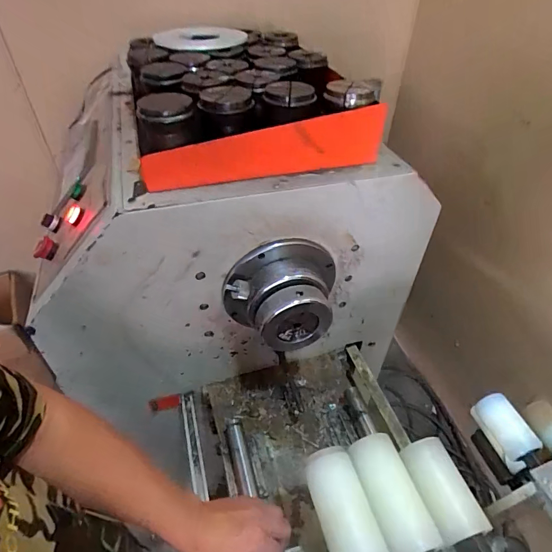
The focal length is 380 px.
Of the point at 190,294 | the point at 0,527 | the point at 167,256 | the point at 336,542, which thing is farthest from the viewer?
the point at 190,294

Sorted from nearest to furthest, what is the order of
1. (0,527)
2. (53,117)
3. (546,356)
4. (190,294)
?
(0,527) < (190,294) < (53,117) < (546,356)

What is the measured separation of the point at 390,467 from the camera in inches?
17.46

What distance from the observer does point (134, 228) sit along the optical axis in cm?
49.1

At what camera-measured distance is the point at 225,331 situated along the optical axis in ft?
2.207

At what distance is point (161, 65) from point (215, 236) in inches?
11.47

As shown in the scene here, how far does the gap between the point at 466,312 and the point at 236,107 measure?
1123 mm

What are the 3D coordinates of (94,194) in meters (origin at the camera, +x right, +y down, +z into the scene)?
(-0.350, -0.157, 0.737)

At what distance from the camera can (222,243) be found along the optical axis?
0.550 m

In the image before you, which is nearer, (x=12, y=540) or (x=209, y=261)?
(x=12, y=540)

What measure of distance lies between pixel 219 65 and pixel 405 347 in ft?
3.993

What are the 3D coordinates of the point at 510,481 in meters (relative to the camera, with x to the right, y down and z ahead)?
(0.279, 0.245, 0.453)

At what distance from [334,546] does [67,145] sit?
43.08 inches

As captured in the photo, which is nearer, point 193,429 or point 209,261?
point 209,261

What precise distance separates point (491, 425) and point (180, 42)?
0.734m

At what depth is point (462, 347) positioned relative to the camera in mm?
1332

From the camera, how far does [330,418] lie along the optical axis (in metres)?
0.725

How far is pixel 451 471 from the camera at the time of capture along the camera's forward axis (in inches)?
17.24

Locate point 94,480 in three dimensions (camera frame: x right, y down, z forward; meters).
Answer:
(-0.181, 0.203, 0.380)

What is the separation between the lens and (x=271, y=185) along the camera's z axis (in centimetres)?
52.0

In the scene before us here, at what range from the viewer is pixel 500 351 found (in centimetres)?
125.0

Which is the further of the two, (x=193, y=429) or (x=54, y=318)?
(x=193, y=429)

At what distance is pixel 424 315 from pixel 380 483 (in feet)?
3.442
